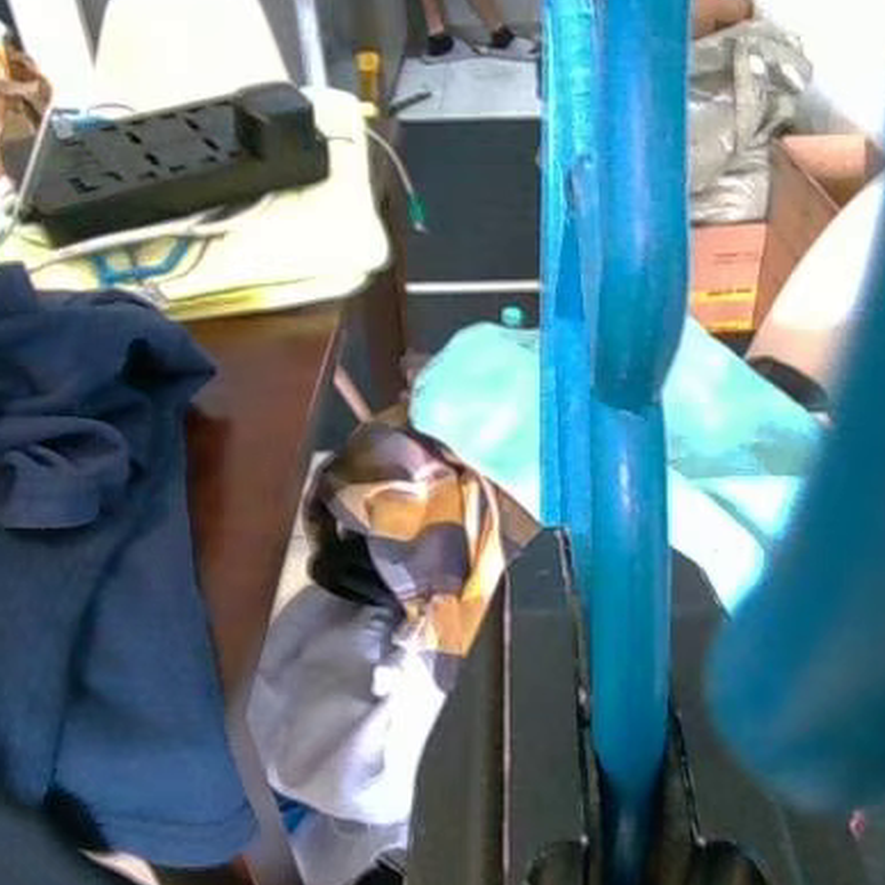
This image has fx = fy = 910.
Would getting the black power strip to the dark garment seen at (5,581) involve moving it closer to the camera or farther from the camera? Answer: Closer
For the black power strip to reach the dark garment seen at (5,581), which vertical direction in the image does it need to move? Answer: Down
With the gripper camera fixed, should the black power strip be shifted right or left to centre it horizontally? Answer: Right
